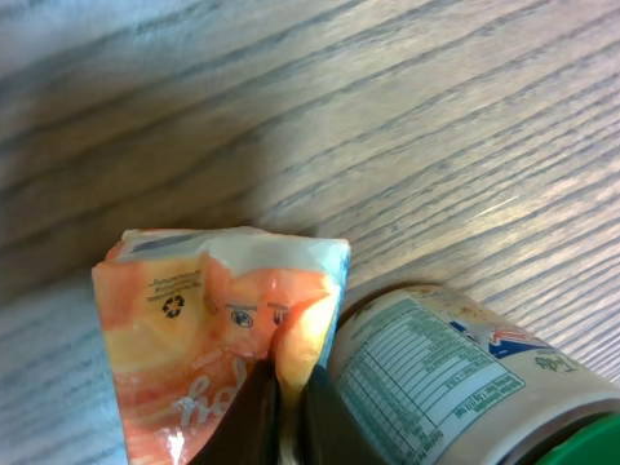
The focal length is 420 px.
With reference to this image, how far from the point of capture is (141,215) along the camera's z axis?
9.5 centimetres

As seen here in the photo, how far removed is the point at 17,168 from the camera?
0.270 ft

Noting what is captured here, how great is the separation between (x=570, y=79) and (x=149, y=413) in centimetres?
15.1

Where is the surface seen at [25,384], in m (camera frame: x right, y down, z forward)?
(-0.067, 0.036, 0.095)

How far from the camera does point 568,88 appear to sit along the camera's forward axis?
0.134 meters

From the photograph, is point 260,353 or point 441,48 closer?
point 260,353

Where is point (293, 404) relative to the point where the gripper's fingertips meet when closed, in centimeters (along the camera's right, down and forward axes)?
(0.0, -0.1, -1.4)

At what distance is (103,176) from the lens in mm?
89

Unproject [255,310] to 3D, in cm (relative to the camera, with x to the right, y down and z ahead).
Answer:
(-1.1, 1.5, 8.2)

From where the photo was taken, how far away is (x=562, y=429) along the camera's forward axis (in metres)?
0.077

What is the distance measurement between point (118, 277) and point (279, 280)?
0.100 ft

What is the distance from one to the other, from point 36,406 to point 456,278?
124 mm

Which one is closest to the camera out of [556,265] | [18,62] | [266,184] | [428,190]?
[18,62]

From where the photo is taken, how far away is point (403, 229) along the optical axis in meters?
0.125

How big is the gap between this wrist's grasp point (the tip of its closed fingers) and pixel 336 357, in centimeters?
2.1

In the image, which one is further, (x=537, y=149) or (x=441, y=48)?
(x=537, y=149)

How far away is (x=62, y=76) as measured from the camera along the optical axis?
0.081m

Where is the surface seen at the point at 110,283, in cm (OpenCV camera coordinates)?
(-3.8, 1.0, 7.8)

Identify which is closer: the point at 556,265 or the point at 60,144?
the point at 60,144

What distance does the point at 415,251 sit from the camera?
12.9 centimetres

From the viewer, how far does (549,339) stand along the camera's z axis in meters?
0.170

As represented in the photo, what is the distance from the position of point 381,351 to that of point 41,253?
0.268ft

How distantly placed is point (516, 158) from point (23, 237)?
0.449ft

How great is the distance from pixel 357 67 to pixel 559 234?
10.1 centimetres

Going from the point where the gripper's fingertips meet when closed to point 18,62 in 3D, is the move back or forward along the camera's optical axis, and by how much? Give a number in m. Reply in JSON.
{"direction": "back", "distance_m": 0.017}

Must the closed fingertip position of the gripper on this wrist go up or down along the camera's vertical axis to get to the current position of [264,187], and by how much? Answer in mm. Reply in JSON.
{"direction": "up", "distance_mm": 46}

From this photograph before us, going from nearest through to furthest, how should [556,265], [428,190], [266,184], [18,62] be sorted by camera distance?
1. [18,62]
2. [266,184]
3. [428,190]
4. [556,265]
